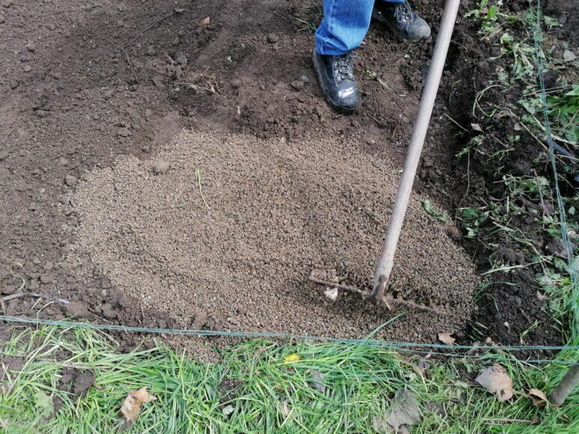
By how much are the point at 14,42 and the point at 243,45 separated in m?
1.56

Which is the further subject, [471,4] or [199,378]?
[471,4]

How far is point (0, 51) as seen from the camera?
3107 mm

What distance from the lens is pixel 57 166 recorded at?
8.57 feet

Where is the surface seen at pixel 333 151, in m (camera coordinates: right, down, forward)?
(0.25, -0.37, 2.63)

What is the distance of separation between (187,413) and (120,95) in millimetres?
1903

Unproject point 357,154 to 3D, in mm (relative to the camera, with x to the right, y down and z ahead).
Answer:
(375, -346, 2627)

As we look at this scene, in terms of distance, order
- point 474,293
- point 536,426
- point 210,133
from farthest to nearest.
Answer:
point 210,133 → point 474,293 → point 536,426

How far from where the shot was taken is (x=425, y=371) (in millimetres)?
2017

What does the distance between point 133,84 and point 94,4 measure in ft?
2.94

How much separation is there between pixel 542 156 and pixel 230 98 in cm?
175

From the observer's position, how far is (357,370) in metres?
2.02

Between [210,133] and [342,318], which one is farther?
[210,133]

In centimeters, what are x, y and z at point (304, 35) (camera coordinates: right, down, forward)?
(10, -118, 307)

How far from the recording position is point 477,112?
2.67 metres

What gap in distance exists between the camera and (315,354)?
2.07 meters

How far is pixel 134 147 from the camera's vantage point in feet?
8.75

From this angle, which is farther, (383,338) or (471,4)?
(471,4)

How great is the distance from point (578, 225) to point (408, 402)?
1241 millimetres

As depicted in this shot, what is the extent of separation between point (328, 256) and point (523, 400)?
3.31 ft

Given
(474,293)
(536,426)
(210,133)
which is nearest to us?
(536,426)

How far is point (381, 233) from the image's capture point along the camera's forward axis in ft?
7.71

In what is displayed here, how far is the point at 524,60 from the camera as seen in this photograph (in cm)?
278
